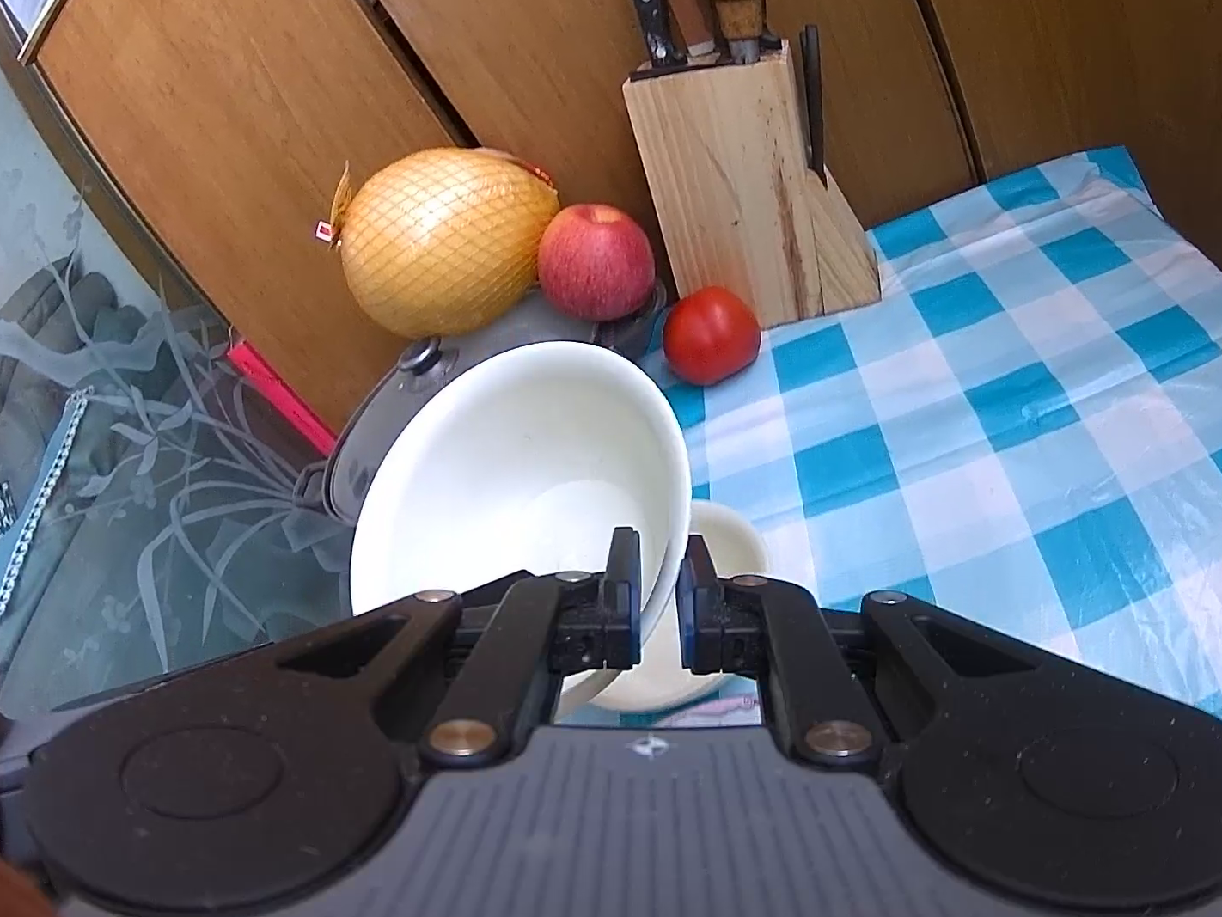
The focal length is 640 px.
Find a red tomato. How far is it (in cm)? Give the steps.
Pixel: (711, 333)
Endpoints: (665, 357), (753, 315)
Size in the image = √((753 - 665)² + (357 - 315)²) = 98 px
Actual size ≈ 6.9 cm
Depth = focal length × actual size / size in the image = 640 × 6.9 / 98 = 45.1 cm
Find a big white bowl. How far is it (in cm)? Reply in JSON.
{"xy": [516, 465], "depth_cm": 18.8}
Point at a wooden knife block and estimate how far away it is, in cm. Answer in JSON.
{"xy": [748, 190], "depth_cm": 41.8}
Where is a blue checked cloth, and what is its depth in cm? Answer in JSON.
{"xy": [1031, 448], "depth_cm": 30.0}
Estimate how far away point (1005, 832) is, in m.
0.038
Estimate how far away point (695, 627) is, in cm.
9.6
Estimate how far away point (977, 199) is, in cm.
47.5
